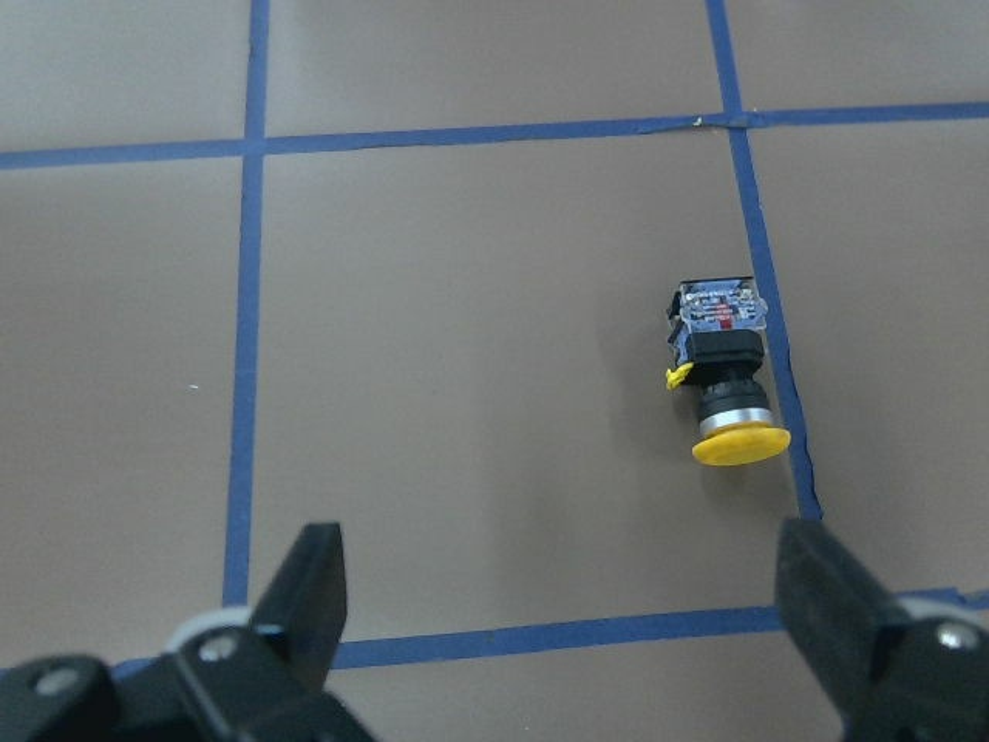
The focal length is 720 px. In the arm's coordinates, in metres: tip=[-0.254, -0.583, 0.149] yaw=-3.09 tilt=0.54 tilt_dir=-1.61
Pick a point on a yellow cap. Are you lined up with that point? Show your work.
Yellow cap: at (750, 441)
Where the gripper would land: (525, 580)
Error right in the picture: about 0.088 m
Error up in the picture: about 0.052 m
Picture right, in the arm's axes = (cos(yaw), sin(yaw)) = (cos(-3.09), sin(-3.09)) = (-0.999, -0.052)
Picture up, in the arm's axes = (-sin(yaw), cos(yaw)) = (0.052, -0.999)
Move = error right * picture right + error up * picture up = 0.088 * (-0.999, -0.052) + 0.052 * (0.052, -0.999) = (-0.085, -0.057) m
Target = tip + move = (-0.254, -0.583) + (-0.085, -0.057) = (-0.339, -0.640) m
Length of the move = sqrt((-0.085)^2 + (-0.057)^2) = 0.102 m
Lined up (within 0.02 m)? 0.102 >= 0.02, so no
